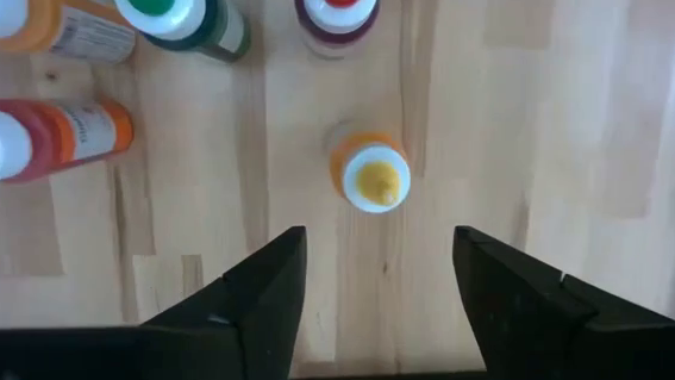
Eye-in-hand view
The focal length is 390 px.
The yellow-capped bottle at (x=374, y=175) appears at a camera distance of 0.146 m.
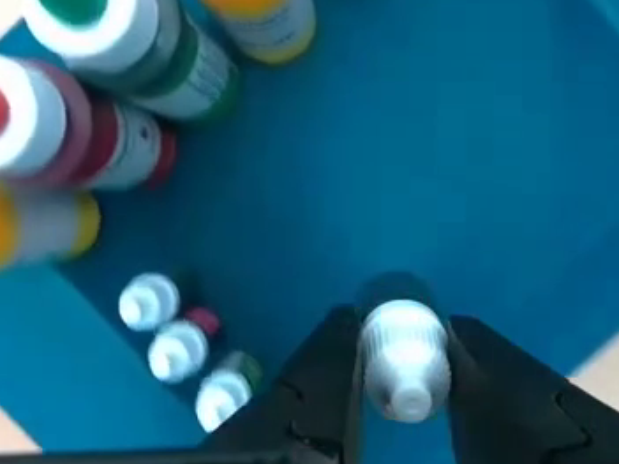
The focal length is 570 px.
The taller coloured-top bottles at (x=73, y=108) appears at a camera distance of 0.152 m.
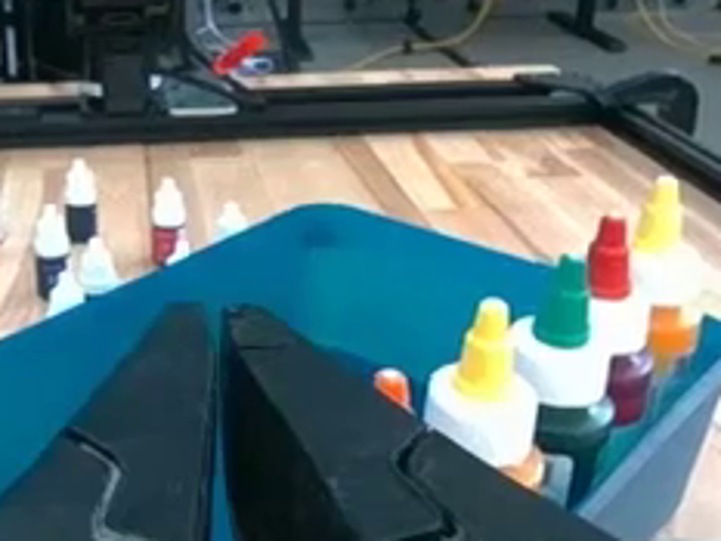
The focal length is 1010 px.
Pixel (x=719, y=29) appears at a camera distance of 4.587 m.
